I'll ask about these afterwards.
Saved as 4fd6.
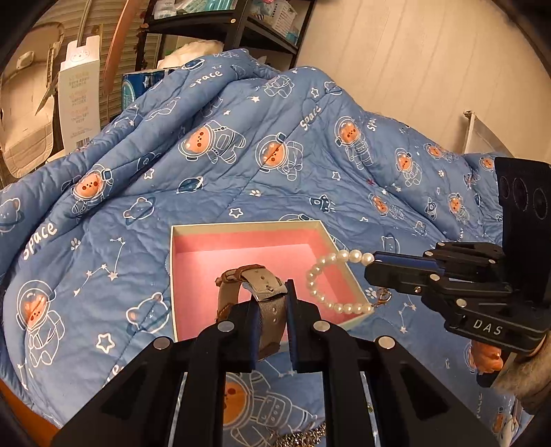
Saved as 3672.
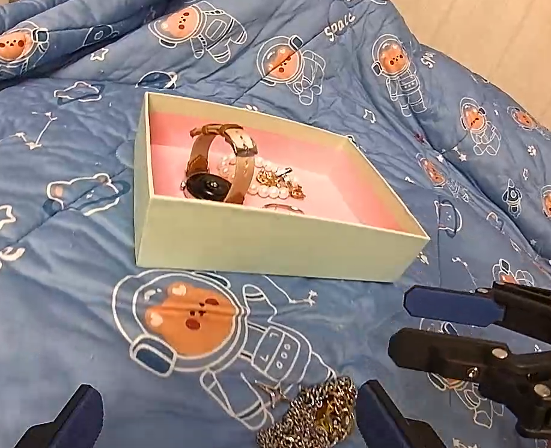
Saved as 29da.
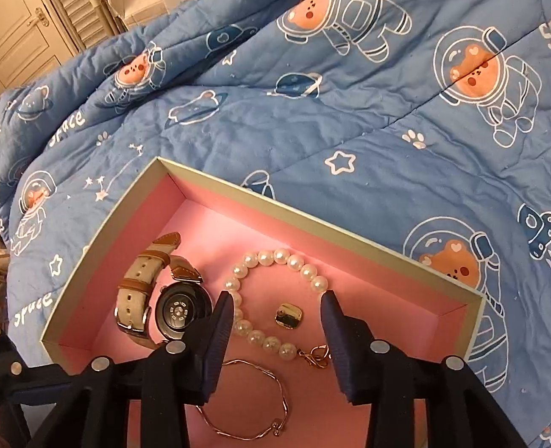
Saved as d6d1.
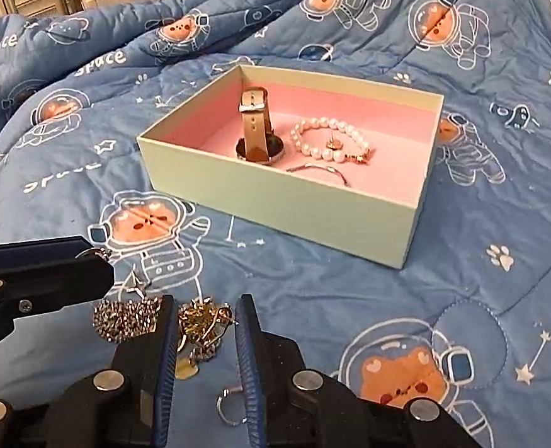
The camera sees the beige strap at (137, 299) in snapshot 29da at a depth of four inches.
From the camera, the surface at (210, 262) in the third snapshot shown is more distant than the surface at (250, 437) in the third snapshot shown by two inches.
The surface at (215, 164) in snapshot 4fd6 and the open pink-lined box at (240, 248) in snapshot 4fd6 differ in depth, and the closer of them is the open pink-lined box at (240, 248) in snapshot 4fd6.
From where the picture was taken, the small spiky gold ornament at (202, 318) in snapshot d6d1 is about five inches away.
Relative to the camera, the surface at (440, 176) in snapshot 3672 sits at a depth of twenty-two inches.
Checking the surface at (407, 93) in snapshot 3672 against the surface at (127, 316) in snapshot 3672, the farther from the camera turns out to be the surface at (407, 93) in snapshot 3672.
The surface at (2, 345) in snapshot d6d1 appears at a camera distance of seven inches.
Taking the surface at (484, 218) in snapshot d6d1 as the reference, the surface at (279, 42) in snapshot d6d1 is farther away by eight inches.
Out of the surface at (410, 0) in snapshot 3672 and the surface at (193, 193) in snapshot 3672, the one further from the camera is the surface at (410, 0) in snapshot 3672.
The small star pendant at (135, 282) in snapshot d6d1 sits nine inches from the camera.
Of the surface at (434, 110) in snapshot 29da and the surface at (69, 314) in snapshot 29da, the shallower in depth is the surface at (69, 314) in snapshot 29da.
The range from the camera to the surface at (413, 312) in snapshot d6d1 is eight inches.
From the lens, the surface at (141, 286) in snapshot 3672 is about seven inches away.
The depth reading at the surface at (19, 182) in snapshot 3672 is eight inches.
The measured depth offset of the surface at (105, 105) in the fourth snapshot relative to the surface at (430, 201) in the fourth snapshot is five inches.
